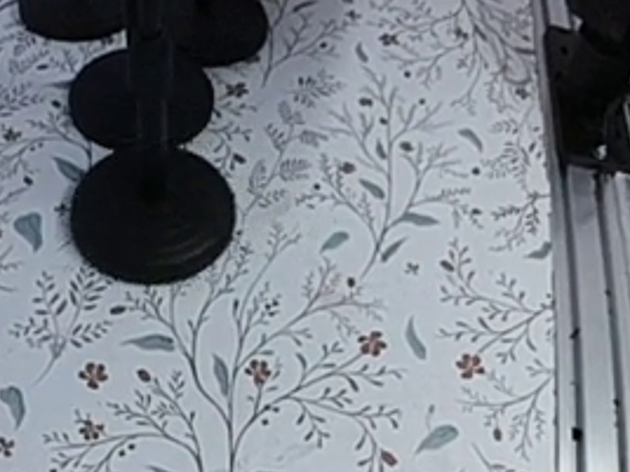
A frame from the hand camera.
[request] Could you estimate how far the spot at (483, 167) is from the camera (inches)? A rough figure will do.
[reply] 24
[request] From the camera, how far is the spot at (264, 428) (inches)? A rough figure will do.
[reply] 17
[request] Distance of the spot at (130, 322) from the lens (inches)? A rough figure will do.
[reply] 19
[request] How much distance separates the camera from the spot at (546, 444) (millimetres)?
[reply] 457
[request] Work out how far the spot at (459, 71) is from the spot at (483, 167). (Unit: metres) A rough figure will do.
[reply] 0.13
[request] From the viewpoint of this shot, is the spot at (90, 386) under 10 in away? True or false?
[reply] false
